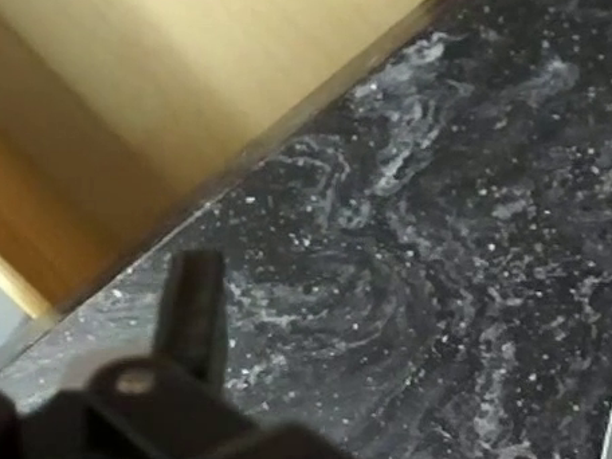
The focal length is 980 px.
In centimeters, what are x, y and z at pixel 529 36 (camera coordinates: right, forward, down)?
(6.8, 29.5, -5.8)

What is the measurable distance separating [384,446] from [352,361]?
0.037 metres

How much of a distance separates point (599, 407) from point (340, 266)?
10.6cm

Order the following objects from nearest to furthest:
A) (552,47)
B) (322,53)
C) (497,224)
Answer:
(552,47), (497,224), (322,53)

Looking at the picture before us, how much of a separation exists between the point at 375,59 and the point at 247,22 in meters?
0.158

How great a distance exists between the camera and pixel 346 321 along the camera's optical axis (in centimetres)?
34.0

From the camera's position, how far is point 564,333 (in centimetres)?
33.7

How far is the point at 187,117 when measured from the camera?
475 millimetres

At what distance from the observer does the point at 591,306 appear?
1.090ft

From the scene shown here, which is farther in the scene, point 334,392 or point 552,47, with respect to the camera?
point 334,392

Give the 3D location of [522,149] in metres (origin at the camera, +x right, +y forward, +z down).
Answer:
(0.069, 0.310, -0.025)

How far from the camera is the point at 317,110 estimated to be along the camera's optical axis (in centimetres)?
31.2

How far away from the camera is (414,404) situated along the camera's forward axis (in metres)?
0.353

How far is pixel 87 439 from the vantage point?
112mm

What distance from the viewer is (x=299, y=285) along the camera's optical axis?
0.335 metres

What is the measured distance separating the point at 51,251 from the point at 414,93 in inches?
8.58

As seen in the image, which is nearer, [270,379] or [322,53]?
[270,379]

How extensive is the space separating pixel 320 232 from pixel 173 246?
0.050 m

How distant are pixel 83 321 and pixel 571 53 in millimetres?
187

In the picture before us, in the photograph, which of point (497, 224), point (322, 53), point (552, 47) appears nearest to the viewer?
point (552, 47)

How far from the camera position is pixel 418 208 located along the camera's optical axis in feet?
1.052

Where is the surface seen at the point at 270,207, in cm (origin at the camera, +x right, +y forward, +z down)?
(-1.2, 32.3, -0.7)

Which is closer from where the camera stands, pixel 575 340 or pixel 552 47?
pixel 552 47
